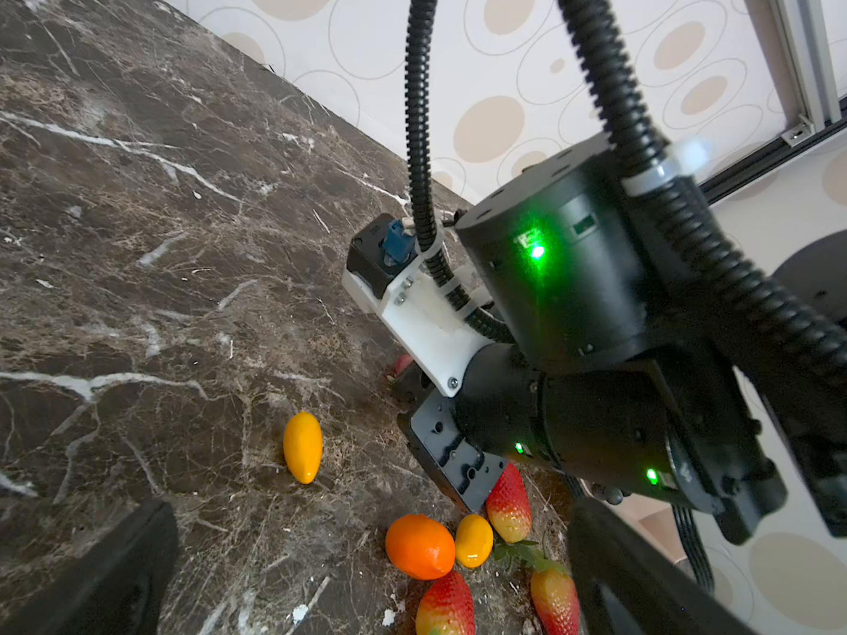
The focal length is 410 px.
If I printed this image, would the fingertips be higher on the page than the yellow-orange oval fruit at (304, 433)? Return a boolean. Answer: False
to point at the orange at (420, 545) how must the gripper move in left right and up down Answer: 3.3 centimetres to the right and 15.4 centimetres down
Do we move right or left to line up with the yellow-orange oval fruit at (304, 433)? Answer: Left
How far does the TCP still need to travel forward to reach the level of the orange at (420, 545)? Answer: Roughly 9.6 centimetres
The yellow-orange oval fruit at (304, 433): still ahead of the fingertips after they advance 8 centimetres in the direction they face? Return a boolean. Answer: True
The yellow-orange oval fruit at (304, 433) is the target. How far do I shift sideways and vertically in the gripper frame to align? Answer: 3.8 centimetres to the left and 9.4 centimetres down
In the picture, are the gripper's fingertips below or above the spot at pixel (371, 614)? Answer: Above
